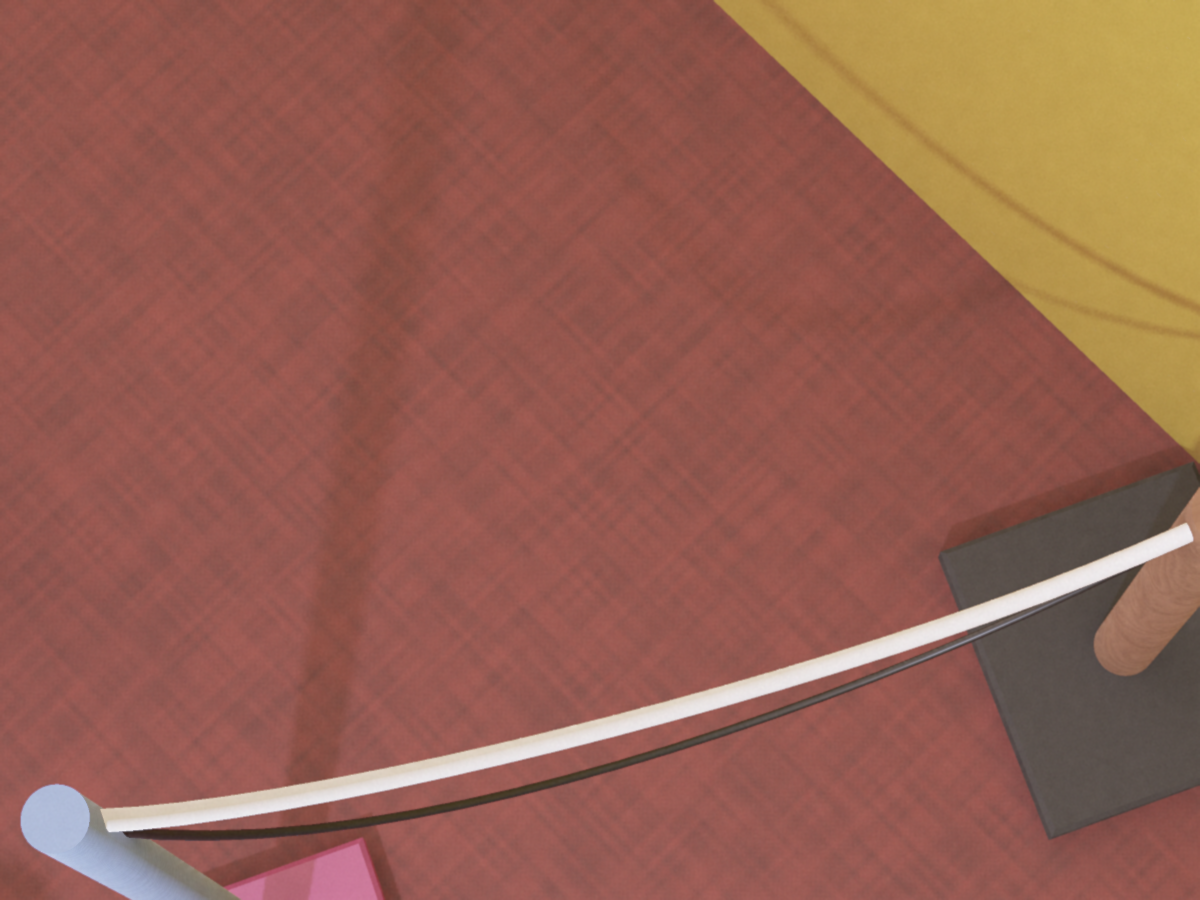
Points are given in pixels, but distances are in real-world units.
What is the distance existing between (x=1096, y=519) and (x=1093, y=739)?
8.6 centimetres

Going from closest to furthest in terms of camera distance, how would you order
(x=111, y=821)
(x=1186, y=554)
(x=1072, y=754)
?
(x=111, y=821)
(x=1186, y=554)
(x=1072, y=754)

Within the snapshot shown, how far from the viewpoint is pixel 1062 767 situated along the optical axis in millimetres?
1166

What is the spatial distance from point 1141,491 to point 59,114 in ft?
1.522

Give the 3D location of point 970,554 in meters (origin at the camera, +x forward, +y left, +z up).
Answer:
(1.186, -0.144, -0.041)

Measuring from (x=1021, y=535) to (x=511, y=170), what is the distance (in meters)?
0.254

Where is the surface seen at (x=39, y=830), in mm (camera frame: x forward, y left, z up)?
(754, 138, -94)

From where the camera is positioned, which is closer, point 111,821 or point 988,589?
point 111,821

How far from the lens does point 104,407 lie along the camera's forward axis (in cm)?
122.6

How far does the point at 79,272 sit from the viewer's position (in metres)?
1.240

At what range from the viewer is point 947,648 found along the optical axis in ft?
3.321

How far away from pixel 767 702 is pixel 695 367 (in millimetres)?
138

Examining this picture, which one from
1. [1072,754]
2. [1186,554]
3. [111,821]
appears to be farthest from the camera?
[1072,754]

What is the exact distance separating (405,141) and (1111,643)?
13.87 inches

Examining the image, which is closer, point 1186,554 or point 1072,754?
point 1186,554

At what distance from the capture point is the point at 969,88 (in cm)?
109.5

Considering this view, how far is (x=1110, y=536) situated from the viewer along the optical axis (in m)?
1.186

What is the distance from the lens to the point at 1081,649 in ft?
3.858

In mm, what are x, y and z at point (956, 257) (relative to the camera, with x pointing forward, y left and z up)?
(1230, -143, 77)

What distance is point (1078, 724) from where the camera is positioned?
1.169m

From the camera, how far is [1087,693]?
46.14 inches

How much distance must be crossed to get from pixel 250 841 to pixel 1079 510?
1.135ft
